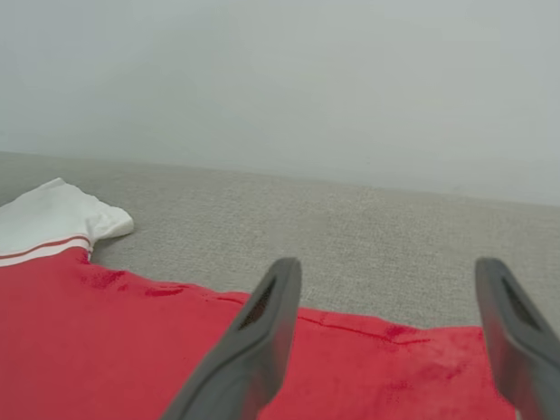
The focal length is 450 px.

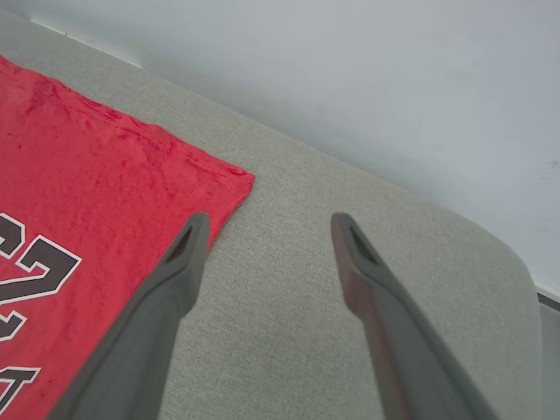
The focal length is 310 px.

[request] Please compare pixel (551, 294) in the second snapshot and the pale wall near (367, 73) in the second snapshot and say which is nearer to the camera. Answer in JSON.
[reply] {"estimate": "pale wall near (367, 73) in the second snapshot"}
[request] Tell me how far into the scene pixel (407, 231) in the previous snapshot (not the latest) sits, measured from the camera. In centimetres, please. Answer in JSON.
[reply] {"estimate_cm": 33.3}
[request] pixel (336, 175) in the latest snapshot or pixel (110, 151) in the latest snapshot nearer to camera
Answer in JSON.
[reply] {"estimate": "pixel (110, 151) in the latest snapshot"}
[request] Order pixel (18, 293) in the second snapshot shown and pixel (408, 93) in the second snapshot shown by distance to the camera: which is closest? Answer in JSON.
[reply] {"estimate": "pixel (18, 293) in the second snapshot shown"}
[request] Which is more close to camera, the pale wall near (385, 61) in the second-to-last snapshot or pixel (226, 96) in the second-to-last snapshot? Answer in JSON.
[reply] {"estimate": "pale wall near (385, 61) in the second-to-last snapshot"}
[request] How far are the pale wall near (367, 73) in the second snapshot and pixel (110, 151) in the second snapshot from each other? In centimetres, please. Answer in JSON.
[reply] {"estimate_cm": 34.9}
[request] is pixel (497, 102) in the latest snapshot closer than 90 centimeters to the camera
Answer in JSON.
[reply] {"estimate": true}
